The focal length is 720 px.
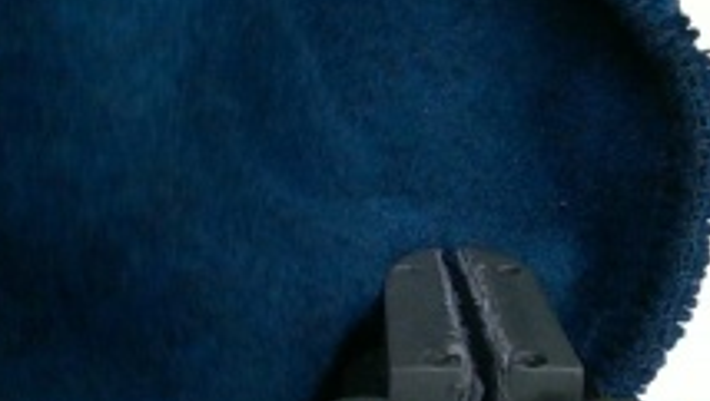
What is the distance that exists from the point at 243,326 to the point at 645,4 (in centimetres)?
6.8

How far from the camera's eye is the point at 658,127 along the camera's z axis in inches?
3.90

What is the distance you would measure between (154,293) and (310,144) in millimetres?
30

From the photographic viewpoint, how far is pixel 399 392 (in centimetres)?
7.5

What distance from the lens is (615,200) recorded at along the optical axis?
10.0cm

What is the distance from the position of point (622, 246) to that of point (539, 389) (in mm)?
34

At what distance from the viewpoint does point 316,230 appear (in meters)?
0.097

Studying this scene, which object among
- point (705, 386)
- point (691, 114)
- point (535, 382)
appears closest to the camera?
point (535, 382)

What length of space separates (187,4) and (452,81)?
38 millimetres

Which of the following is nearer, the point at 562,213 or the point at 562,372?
the point at 562,372

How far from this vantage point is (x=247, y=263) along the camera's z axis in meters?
0.091

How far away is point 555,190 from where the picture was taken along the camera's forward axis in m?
0.105

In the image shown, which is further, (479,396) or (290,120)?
(290,120)

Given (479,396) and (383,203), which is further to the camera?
(383,203)

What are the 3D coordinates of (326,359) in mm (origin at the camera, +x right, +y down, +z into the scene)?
(-4, 20, 90)

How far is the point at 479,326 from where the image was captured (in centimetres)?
8.3

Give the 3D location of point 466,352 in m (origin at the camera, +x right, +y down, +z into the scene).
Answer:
(0.012, 0.017, 0.078)

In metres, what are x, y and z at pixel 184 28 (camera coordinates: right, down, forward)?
(-0.022, -0.022, 0.096)

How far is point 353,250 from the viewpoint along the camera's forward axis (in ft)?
0.319

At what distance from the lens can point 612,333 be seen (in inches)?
3.77

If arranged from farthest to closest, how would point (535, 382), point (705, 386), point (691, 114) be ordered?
point (705, 386) > point (691, 114) > point (535, 382)

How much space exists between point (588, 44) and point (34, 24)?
3.09 inches
